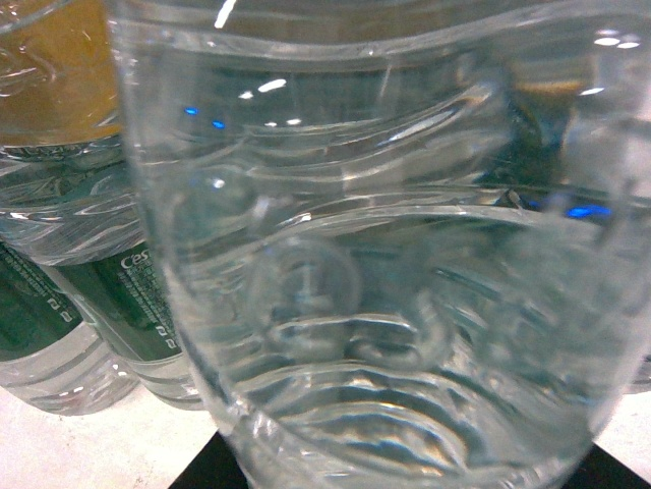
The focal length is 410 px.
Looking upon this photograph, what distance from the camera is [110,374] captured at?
19.6 centimetres

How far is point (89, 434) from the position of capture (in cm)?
20.1

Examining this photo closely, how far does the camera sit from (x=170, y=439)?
0.196 meters

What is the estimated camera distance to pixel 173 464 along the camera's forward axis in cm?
18.8

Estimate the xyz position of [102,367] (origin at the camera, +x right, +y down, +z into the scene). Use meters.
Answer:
(-0.108, 0.053, 0.190)

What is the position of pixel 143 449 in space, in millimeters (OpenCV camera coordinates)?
(-91, 94, 194)

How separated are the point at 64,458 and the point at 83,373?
47 millimetres

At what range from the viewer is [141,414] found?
0.677 ft

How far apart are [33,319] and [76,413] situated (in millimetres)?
83

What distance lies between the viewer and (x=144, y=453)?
19.2 centimetres

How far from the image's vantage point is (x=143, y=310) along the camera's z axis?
0.451 ft

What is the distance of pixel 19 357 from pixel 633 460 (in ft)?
0.837

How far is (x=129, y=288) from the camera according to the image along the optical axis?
5.06 inches
